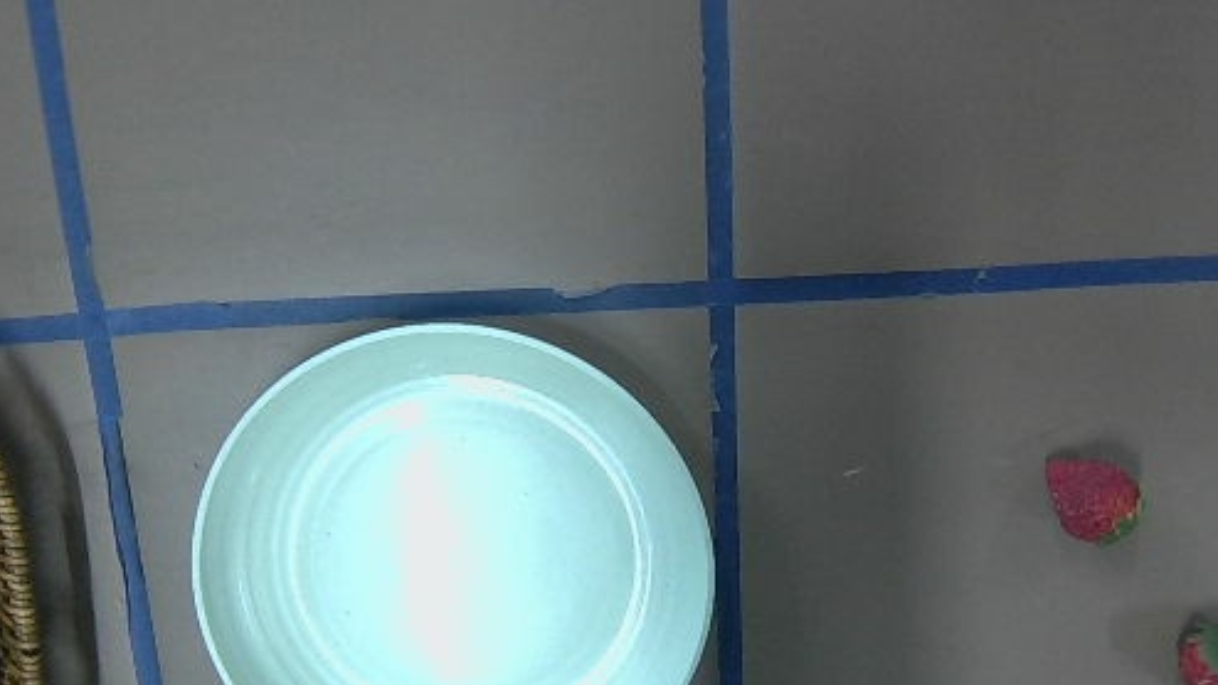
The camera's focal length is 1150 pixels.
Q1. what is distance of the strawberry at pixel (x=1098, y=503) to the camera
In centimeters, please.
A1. 43.9 cm

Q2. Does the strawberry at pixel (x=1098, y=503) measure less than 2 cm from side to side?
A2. no

